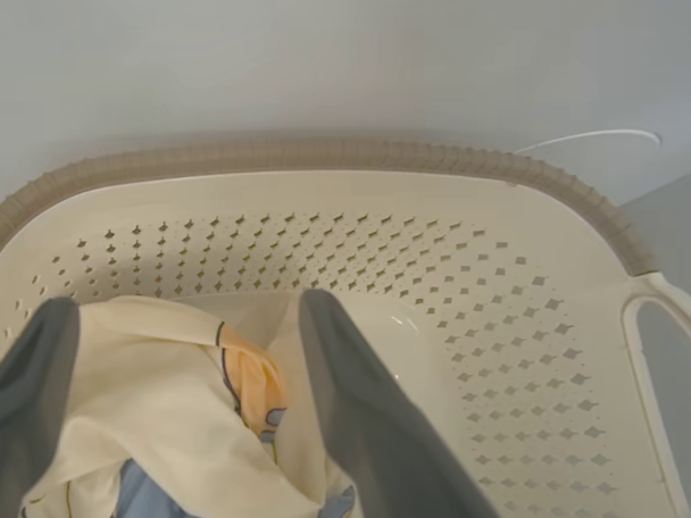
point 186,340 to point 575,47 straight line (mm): 183
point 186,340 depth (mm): 234
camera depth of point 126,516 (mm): 216
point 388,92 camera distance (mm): 219
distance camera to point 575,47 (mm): 216
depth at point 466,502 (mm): 68
